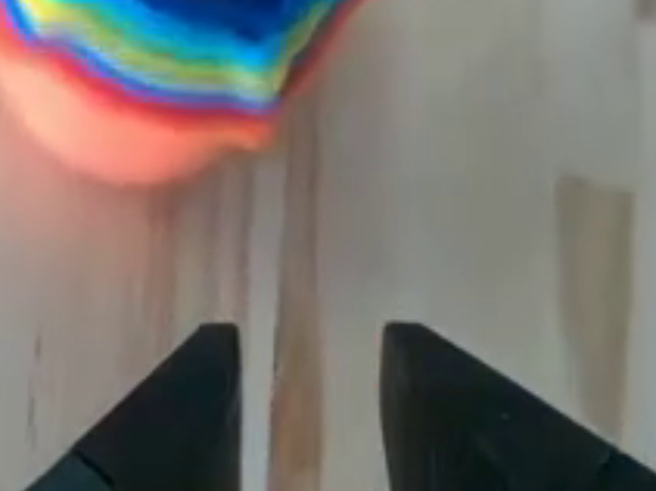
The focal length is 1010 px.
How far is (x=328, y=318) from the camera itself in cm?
29.1

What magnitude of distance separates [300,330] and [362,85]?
0.084 m

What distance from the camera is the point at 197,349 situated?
3.80 inches

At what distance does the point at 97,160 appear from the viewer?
253 mm

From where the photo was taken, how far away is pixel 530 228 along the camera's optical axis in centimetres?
33.0

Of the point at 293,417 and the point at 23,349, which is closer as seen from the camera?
the point at 23,349

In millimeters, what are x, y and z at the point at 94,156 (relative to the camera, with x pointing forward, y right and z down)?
(251, -60, -23)

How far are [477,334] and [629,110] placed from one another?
0.359 ft

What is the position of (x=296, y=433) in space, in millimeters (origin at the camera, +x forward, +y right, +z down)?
(277, -9, 51)

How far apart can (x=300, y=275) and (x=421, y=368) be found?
7.77 inches

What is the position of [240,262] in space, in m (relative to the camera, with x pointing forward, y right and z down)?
(0.285, -0.025, 0.005)

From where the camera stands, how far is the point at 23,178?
0.266 metres

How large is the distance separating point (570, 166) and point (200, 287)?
13.9cm

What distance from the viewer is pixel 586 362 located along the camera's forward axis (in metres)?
0.324

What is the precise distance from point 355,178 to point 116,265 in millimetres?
80

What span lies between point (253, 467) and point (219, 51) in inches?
4.44

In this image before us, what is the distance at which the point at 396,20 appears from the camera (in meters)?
0.333

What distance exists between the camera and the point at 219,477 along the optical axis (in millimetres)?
74

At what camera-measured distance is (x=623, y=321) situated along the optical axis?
13.14 inches
